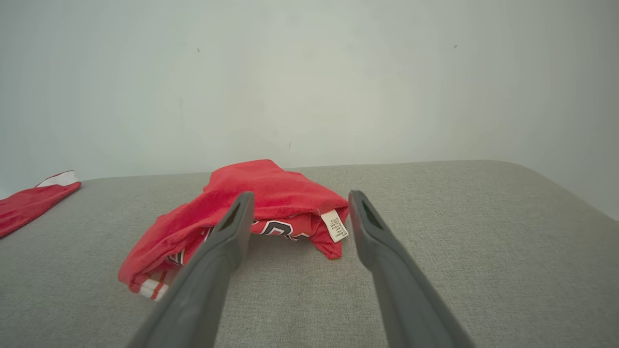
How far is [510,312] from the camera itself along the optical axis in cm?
19.2

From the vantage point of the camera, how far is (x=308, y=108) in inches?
23.29

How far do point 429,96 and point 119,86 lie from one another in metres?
0.798

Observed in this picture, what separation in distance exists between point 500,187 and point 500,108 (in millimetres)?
308

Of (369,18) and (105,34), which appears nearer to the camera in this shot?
(369,18)

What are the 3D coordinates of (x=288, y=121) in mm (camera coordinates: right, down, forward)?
(-59, -186, 611)

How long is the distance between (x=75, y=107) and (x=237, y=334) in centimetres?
85.5

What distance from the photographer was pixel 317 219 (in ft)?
0.832

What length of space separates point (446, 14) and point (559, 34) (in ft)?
0.813

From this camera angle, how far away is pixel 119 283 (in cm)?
25.0

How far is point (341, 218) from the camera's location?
275 millimetres

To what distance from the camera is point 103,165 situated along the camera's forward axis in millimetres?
732

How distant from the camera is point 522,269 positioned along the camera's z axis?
0.225m

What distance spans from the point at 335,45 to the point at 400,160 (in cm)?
32.0

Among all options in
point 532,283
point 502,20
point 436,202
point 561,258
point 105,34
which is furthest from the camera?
point 105,34

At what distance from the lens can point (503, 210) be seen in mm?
305

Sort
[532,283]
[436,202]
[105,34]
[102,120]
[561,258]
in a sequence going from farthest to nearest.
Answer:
[102,120] > [105,34] > [436,202] > [561,258] > [532,283]

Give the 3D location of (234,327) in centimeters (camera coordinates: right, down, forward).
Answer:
(-6.7, 11.7, 20.4)

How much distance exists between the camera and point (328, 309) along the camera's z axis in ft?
0.693

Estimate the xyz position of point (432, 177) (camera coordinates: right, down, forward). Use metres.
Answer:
(0.204, -0.027, 0.396)

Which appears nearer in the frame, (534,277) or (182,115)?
(534,277)

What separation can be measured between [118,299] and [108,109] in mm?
657

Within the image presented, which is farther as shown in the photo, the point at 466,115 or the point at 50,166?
the point at 50,166
